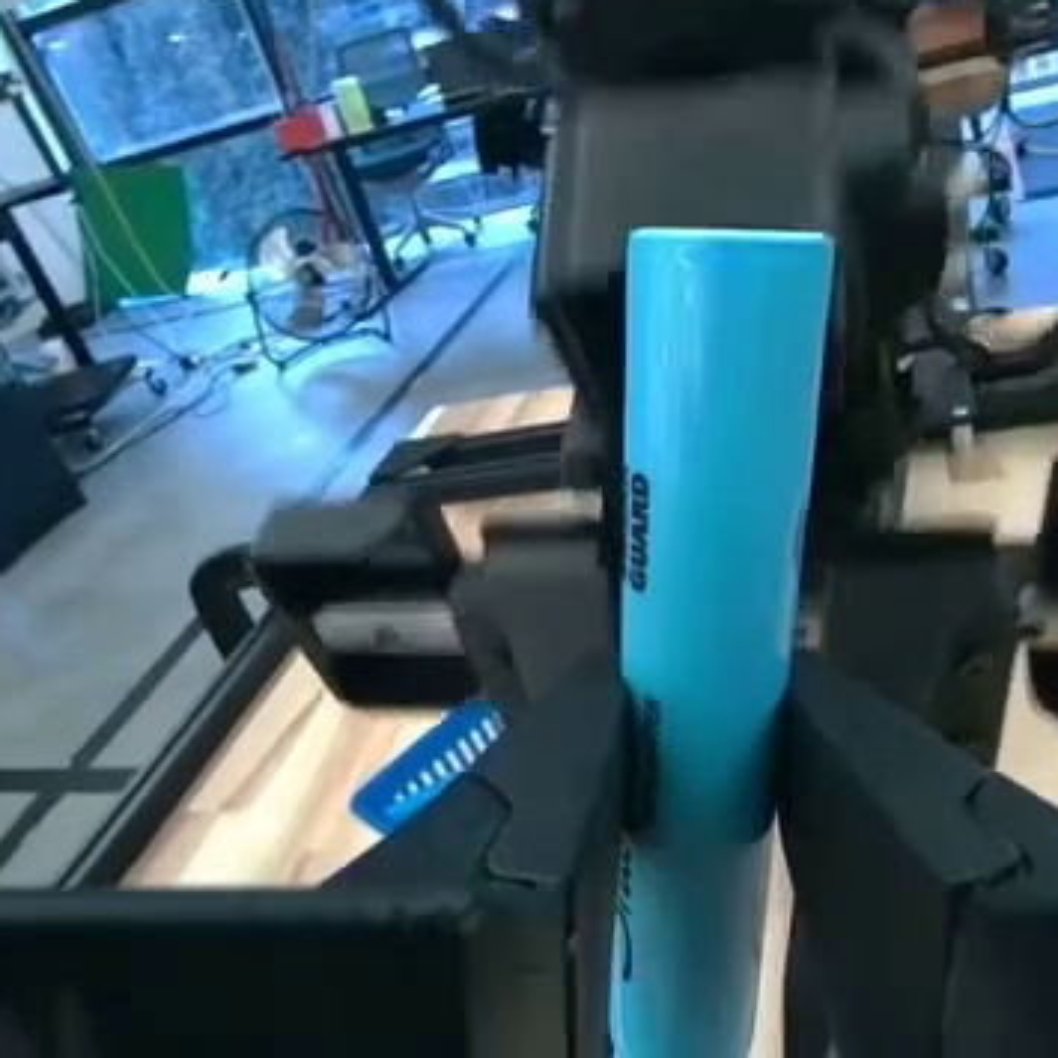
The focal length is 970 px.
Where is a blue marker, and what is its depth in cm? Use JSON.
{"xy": [731, 287], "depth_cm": 8.0}
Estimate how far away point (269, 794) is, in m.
0.495
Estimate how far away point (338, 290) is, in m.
4.388
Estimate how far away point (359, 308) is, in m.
4.388
